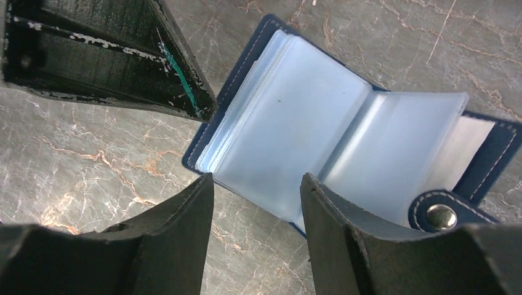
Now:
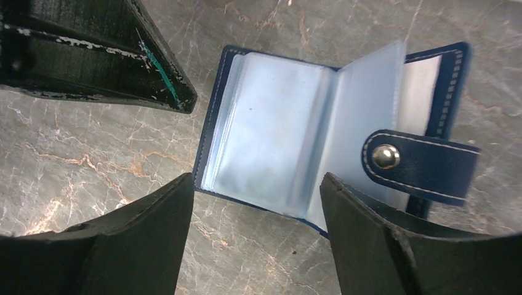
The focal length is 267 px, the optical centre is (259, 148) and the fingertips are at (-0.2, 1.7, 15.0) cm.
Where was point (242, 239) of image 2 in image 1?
[256, 243]
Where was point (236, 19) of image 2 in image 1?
[258, 19]
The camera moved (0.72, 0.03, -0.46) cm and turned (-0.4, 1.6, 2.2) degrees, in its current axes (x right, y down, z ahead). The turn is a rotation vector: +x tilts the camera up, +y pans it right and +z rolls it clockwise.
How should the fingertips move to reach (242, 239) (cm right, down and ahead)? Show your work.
Same point in image 1: (256, 243)
Lens distortion: small
Without the rotation = (256, 243) rotated by (0.4, -1.6, -2.2) degrees = (252, 241)
Parallax in x = 252 − 242 = 10 px
Pixels from centre = 252 − 259 = -7 px
Depth = (focal length × move right − pixels from centre × move ahead) / parallax = (267 × 0.72 − (-7) × (-0.46)) / 10 = (192.24 − 3.22) / 10 = 189.02 / 10 = 18.9 cm
Right of the camera = (x − centre x) × depth / focal length = (242 − 259) × 18.9 / 267 = -1.2 cm
Down from the camera = (y − centre y) × depth / focal length = (239 − 148) × 18.9 / 267 = 6.4 cm
From the fingertips = (right, down, depth) − fingertips = (-1.2, 6.4, 18.9) − (-0.2, 1.7, 15.0) = (-1.0, 4.7, 3.9) cm
Would closing now pinch that exact spot? no
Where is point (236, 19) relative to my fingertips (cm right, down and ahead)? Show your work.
Same point in image 1: (258, 19)
Lens distortion: small
Without the rotation = (258, 19) rotated by (0.4, -1.6, -2.2) degrees = (246, 17)
Parallax in x = 246 − 236 = 10 px
Pixels from centre = 246 − 259 = -13 px
Depth = (focal length × move right − pixels from centre × move ahead) / parallax = (267 × 0.72 − (-13) × (-0.46)) / 10 = (192.24 − 5.98) / 10 = 186.26 / 10 = 18.6 cm
Right of the camera = (x − centre x) × depth / focal length = (236 − 259) × 18.6 / 267 = -1.6 cm
Down from the camera = (y − centre y) × depth / focal length = (19 − 148) × 18.6 / 267 = -9.0 cm
From the fingertips = (right, down, depth) − fingertips = (-1.6, -9.0, 18.6) − (-0.2, 1.7, 15.0) = (-1.4, -10.7, 3.6) cm
Would closing now pinch that exact spot? no
